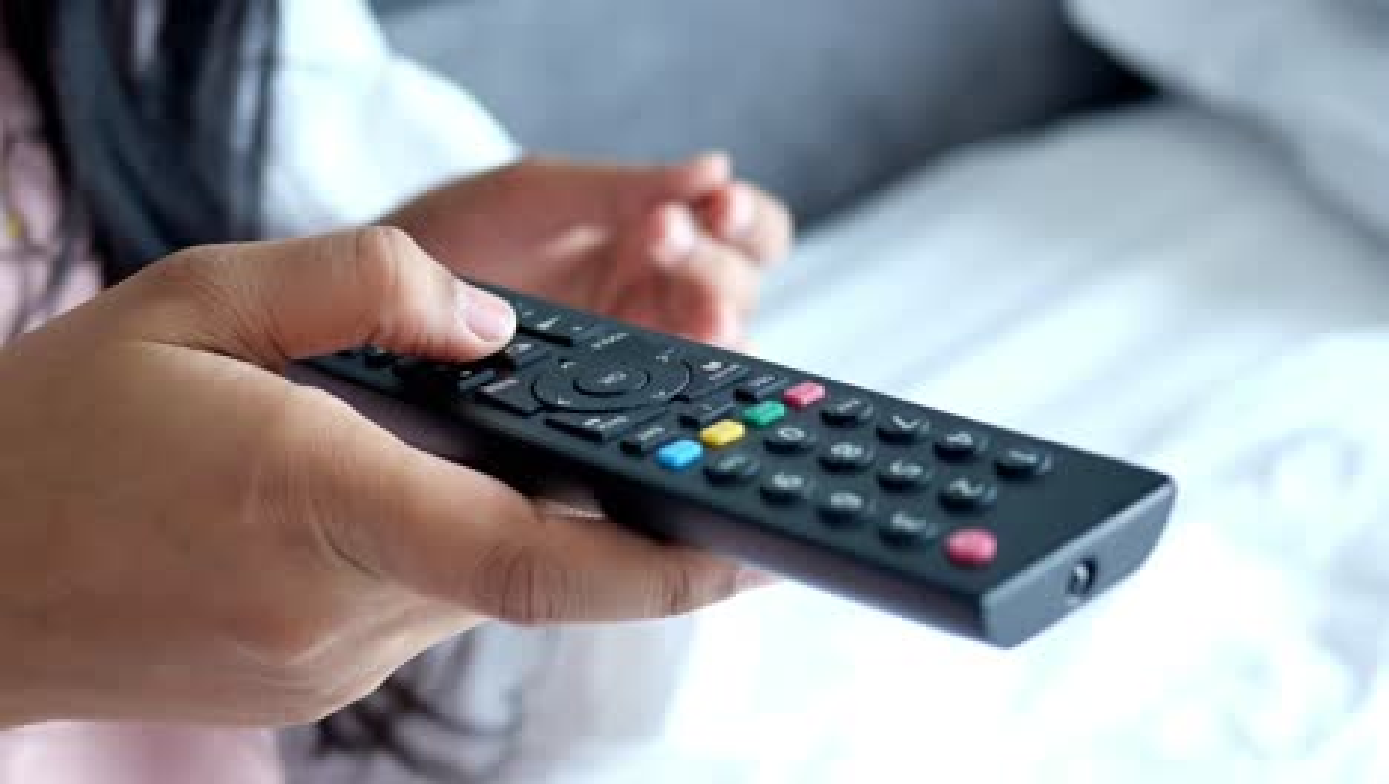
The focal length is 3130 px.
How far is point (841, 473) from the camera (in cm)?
51.3
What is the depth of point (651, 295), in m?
0.73
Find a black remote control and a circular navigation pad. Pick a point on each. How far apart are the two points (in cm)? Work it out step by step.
Black remote control: at (779, 470), depth ≈ 51.4 cm
Circular navigation pad: at (612, 381), depth ≈ 55.2 cm
Offset across the image ≈ 3.2 cm
Depth offset = 55.2 − 51.4 = 3.8 cm
Distance = √(offset across the image² + depth offset²) = √(3.2² + 3.8²) = 5.0 cm
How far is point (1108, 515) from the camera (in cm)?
49.3
